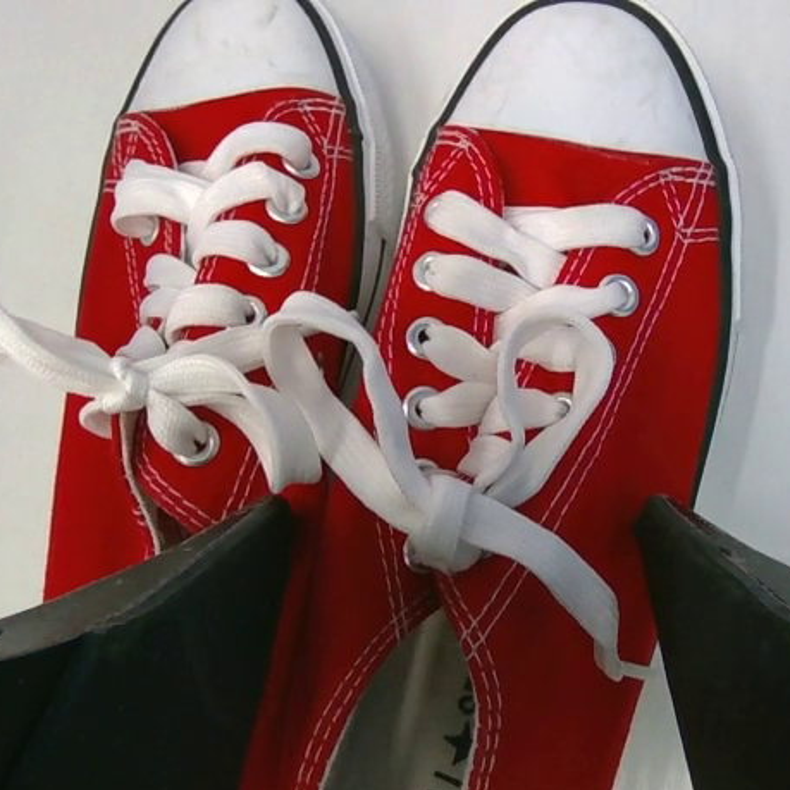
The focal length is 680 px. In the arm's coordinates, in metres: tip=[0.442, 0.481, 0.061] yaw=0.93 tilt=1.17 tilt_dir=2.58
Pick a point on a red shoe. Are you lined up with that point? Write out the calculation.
Red shoe: pixel (570, 236)
Where the gripper would land if it went straight down: (466, 510)
Error right in the image ≈ 0.025 m
Error up in the image ≈ 0.060 m
Image right, in the arm's axes = (cos(yaw), sin(yaw)) = (cos(0.93), sin(0.93)) = (0.598, 0.802)
Image up, in the arm's axes = (-sin(yaw), cos(yaw)) = (-0.802, 0.598)
Move = error right × image right + error up × image up = 0.025 × (0.598, 0.802) + 0.060 × (-0.802, 0.598) = (-0.033, 0.056) m
New position = tip + move = (0.442, 0.481) + (-0.033, 0.056) = (0.409, 0.537) m
Distance to move = √((-0.033)² + 0.056²) = 0.065 m
Lined up (within 0.02 m)? 0.065 ≥ 0.02, so no
